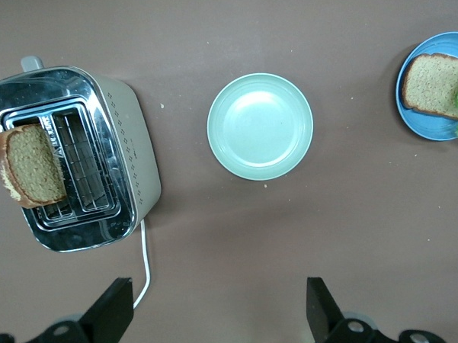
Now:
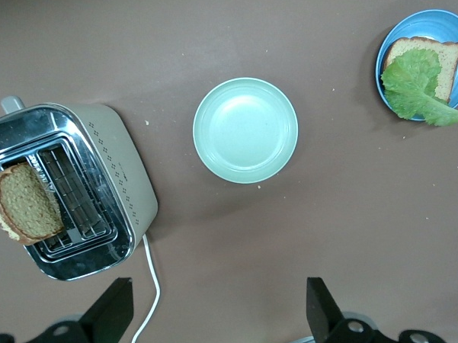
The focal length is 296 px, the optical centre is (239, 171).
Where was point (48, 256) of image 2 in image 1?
[45, 224]
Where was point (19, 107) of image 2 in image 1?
[38, 67]
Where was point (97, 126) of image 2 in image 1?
[115, 99]
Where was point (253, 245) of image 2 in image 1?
[251, 244]
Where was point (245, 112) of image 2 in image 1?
[262, 108]
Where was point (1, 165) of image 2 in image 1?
[12, 122]
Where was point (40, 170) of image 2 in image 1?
[51, 133]
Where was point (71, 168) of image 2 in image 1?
[81, 137]
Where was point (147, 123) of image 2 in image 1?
[162, 106]
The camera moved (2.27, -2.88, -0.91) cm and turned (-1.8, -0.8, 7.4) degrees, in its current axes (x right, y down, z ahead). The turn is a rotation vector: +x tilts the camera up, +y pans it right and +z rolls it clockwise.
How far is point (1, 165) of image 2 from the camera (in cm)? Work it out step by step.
In image 1: (12, 122)
Lens distortion: small
With the camera's turn undone = (12, 122) rotated by (1.8, 0.8, -7.4) degrees = (13, 142)
Shift in y = 142 - 165 = -23 px
Pixels from centre = 142 - 171 = -29 px
Depth = (focal length * move down - pixels from centre * move ahead) / shift = (296 * (-2.88) - (-29) * (-0.91)) / (-23) = (-852.48 - 26.39) / (-23) = -878.87 / (-23) = 38.2 cm
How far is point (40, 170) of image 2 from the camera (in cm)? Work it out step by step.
In image 1: (51, 133)
Lens distortion: small
With the camera's turn undone = (51, 133) rotated by (1.8, 0.8, -7.4) degrees = (52, 148)
Shift in y = 148 - 170 = -22 px
Pixels from centre = 148 - 171 = -23 px
Depth = (focal length * move down - pixels from centre * move ahead) / shift = (296 * (-2.88) - (-23) * (-0.91)) / (-22) = (-852.48 - 20.93) / (-22) = -873.41 / (-22) = 39.7 cm
